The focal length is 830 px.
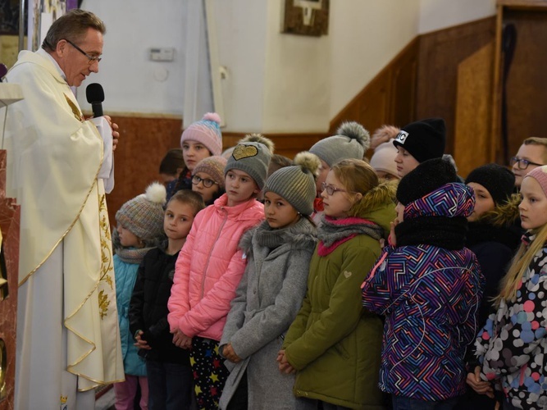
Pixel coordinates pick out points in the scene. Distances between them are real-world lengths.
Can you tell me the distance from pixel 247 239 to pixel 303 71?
4.04 meters

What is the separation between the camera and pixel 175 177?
5.63 metres

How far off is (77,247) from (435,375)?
1.66m

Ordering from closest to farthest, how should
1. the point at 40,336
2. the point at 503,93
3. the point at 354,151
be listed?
the point at 40,336 → the point at 354,151 → the point at 503,93

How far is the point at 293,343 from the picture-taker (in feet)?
11.1

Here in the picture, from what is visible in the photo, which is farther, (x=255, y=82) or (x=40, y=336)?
(x=255, y=82)

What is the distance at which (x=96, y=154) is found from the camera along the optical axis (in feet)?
12.2

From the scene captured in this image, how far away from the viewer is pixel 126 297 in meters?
4.33

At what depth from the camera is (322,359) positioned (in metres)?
3.35

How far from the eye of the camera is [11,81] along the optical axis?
360cm

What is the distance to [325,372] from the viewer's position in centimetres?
333

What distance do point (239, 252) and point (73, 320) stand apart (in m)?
0.79

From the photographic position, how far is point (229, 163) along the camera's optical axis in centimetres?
395

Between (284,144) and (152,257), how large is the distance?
3290 mm

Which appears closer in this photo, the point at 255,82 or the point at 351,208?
the point at 351,208

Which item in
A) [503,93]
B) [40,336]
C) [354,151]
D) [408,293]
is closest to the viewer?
[408,293]

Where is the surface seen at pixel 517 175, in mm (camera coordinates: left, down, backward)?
(-1139, -140, -3876)

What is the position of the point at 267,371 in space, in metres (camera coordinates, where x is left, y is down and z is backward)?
(0.02, 0.71, -3.58)

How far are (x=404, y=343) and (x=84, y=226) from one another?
155 centimetres

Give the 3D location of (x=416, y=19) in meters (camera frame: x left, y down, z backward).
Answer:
(-1.47, -1.92, -8.58)

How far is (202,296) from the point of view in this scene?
3856mm

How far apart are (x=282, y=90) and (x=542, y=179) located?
450cm

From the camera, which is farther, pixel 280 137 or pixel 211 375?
pixel 280 137
